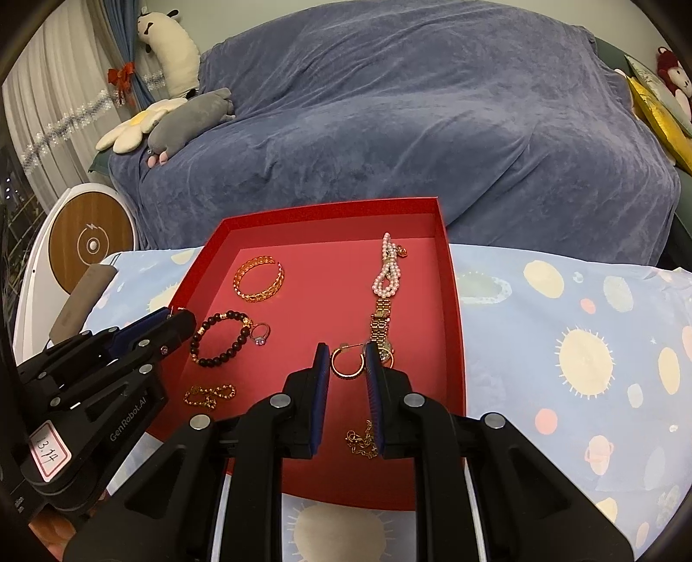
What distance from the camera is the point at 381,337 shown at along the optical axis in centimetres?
19.6

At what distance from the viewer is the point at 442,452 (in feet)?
0.175

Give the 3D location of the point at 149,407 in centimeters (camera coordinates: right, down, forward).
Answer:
(-7.6, 4.9, 7.3)

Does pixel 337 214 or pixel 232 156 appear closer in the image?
pixel 337 214

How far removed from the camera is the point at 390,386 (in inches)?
3.45

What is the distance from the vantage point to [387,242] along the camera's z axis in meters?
0.246

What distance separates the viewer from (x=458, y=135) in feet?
1.686

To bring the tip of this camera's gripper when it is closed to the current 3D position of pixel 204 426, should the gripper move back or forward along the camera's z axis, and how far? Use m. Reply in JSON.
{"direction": "back", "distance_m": 0.068}

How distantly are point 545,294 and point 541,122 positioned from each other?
62.4 centimetres

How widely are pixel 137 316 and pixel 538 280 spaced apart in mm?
467

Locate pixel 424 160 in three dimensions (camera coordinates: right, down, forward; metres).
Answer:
(0.184, -0.282, 0.562)

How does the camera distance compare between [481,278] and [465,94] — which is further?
[465,94]

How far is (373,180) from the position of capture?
0.624m

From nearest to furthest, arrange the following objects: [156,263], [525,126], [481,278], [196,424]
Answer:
[196,424], [481,278], [156,263], [525,126]

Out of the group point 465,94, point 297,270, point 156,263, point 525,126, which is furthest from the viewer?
point 465,94

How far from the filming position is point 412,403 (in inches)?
2.96

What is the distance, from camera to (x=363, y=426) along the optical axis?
16.0cm

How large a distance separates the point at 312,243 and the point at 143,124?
119.6 cm

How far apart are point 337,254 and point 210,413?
196mm

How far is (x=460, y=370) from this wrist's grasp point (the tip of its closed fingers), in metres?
0.062

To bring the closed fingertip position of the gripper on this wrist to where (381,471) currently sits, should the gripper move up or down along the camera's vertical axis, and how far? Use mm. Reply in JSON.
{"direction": "down", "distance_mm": 84}

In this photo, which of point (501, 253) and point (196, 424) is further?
point (501, 253)

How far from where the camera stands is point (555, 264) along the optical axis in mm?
213

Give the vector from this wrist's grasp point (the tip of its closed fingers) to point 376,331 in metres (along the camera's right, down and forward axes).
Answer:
(0.022, 0.003, 0.072)

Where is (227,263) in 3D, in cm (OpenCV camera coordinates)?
(-14.1, -2.1, 29.3)

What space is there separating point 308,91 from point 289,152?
17.25 inches

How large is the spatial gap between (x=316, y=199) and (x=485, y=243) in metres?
0.460
